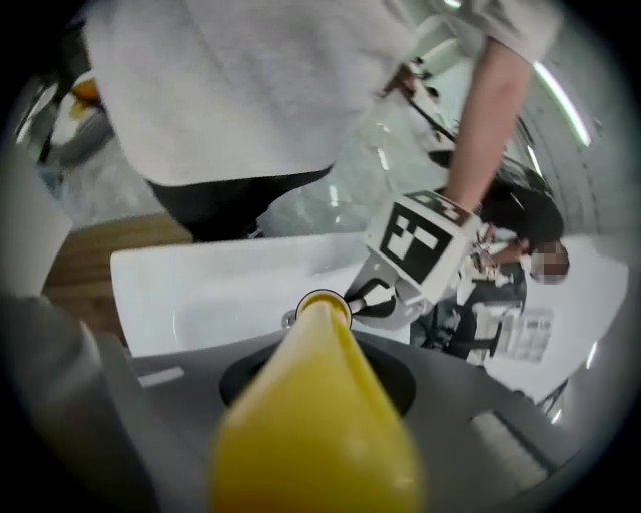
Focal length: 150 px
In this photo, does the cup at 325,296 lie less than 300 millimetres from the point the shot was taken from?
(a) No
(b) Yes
b
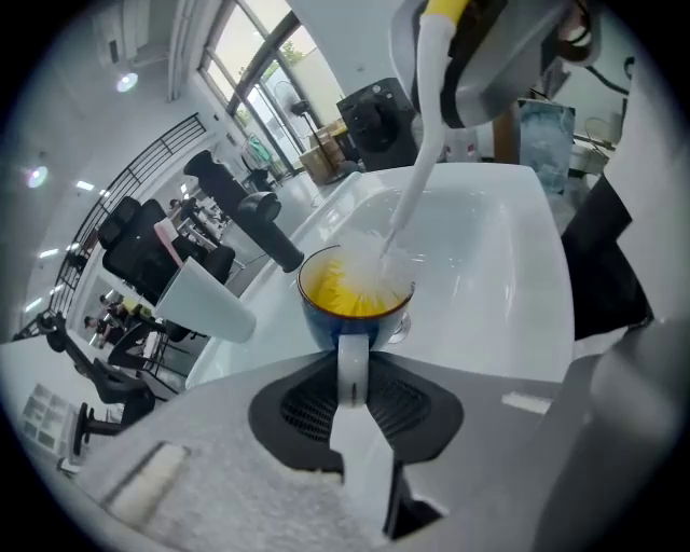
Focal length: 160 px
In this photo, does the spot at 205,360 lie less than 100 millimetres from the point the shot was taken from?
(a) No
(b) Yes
a
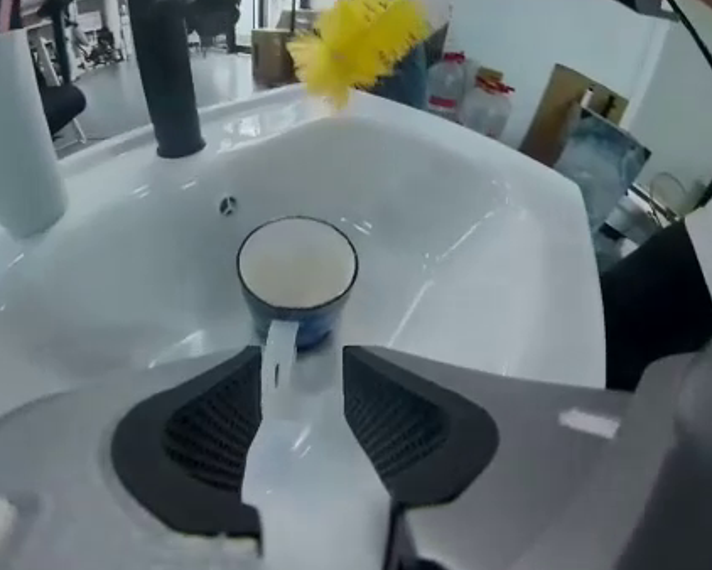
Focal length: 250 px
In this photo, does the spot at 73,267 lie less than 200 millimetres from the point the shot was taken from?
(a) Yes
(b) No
a
